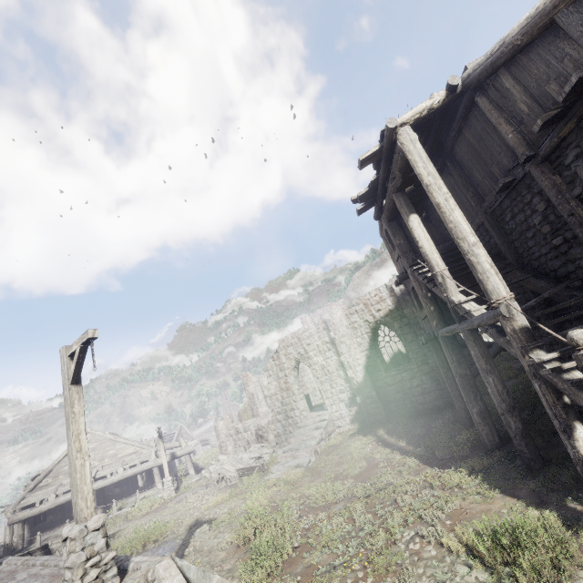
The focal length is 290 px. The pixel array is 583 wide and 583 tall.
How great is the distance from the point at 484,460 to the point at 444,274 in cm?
552

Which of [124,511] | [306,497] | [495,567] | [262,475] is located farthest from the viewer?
[124,511]

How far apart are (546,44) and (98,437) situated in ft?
107

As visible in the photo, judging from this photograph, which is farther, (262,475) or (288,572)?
(262,475)

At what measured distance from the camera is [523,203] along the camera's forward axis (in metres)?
7.46

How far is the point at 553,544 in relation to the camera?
14.9 ft

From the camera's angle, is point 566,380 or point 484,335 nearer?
point 566,380

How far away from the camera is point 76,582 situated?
5.07 metres

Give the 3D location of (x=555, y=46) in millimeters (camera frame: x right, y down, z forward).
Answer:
(4849, -4514, 5359)

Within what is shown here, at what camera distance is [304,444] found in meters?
17.2

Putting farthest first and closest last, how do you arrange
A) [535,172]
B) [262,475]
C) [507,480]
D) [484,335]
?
[484,335] → [262,475] → [507,480] → [535,172]

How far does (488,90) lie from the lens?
7.14 meters

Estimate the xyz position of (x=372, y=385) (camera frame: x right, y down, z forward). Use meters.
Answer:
(4.90, 5.73, 17.72)

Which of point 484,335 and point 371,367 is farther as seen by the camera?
point 484,335

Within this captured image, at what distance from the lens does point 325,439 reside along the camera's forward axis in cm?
1794

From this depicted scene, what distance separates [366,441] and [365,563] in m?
10.6

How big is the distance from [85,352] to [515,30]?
11129mm

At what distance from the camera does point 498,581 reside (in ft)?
14.8

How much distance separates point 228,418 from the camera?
25.7 m

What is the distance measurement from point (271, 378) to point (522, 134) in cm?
2030

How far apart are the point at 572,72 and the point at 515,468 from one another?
8797mm

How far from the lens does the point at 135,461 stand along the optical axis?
2322cm

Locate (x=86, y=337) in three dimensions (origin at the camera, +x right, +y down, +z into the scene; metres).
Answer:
(-4.25, 0.96, 6.05)
